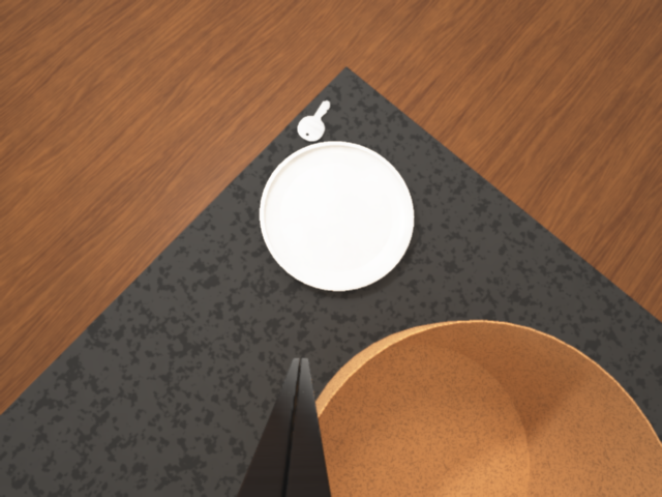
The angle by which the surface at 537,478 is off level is 71°.
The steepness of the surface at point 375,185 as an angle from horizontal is 2°.
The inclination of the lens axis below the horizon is 78°.
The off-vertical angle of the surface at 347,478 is 90°.
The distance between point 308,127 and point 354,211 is 10.0 centimeters.
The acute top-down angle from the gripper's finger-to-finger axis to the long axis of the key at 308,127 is 60°.
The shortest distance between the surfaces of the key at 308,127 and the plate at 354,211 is 1.1 centimeters.
